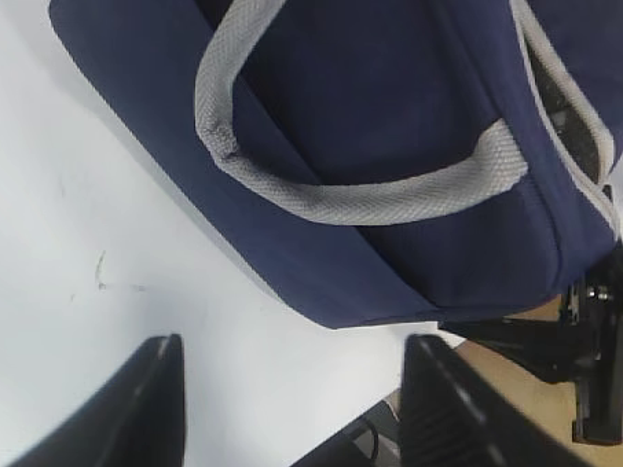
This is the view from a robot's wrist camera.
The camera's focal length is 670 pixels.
the spot at (46, 317) depth estimate ... 0.357 m
nearer of the spot at (330, 374) and the spot at (48, 33) ... the spot at (48, 33)
range to the spot at (193, 309) ... 0.390 m
distance from the spot at (48, 33) to the spot at (193, 309) ... 0.175 m
the spot at (88, 293) camera distance ... 0.367 m
the spot at (7, 287) range from camera ... 0.351 m
true distance the spot at (88, 293) to the spot at (99, 315) ... 0.013 m
